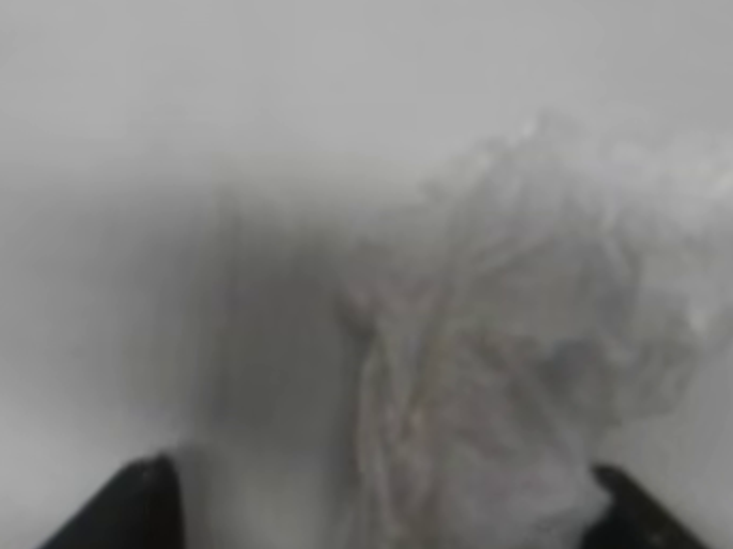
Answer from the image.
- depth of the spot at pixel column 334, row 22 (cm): 17.1
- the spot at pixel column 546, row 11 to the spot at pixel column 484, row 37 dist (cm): 1.2
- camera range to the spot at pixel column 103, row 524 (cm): 10.1
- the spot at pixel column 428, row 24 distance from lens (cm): 17.2
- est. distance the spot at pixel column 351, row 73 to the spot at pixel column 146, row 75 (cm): 3.3
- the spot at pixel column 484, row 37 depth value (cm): 17.1
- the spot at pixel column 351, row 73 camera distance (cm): 16.8
